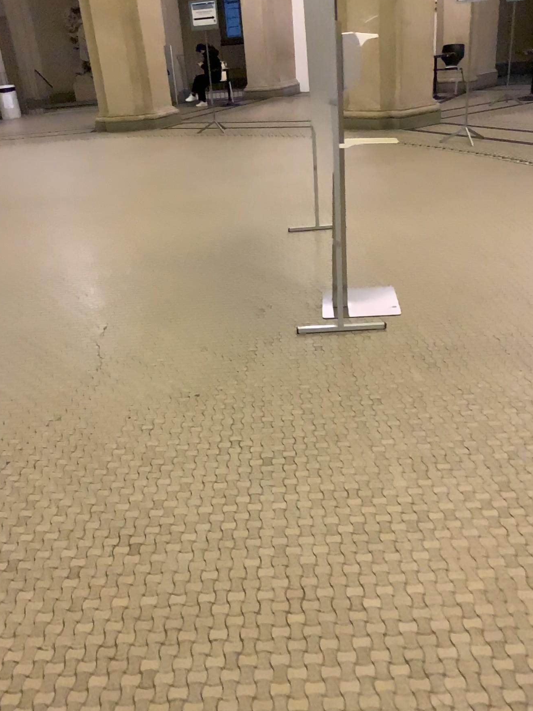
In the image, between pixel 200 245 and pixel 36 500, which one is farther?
pixel 200 245

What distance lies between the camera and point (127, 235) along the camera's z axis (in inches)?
195

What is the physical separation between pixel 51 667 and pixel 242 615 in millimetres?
481

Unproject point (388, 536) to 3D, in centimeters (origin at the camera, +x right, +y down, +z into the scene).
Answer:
(35, 53, 187)

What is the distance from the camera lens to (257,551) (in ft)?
6.11

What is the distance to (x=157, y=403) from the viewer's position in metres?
2.67

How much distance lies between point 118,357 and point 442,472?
166 cm

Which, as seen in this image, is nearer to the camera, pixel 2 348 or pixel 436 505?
pixel 436 505

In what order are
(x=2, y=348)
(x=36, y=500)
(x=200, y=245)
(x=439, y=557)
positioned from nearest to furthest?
(x=439, y=557), (x=36, y=500), (x=2, y=348), (x=200, y=245)

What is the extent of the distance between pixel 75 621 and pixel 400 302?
231cm

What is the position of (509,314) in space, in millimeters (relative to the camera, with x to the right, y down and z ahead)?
(1182, -198, 3144)

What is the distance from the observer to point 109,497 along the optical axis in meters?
2.13

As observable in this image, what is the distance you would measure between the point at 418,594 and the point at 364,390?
1.06 m

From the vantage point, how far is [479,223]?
177 inches

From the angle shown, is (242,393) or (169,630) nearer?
(169,630)

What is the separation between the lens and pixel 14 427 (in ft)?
8.49

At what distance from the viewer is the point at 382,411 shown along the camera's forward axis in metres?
2.47

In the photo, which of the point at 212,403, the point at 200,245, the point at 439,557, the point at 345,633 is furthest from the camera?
the point at 200,245

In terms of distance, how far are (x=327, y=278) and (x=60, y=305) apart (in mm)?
1584

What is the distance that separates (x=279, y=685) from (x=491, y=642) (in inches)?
20.2

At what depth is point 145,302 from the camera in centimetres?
371

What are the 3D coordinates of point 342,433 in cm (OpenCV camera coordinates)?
(28, 28, 236)

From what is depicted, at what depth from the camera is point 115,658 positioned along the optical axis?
1.57 m
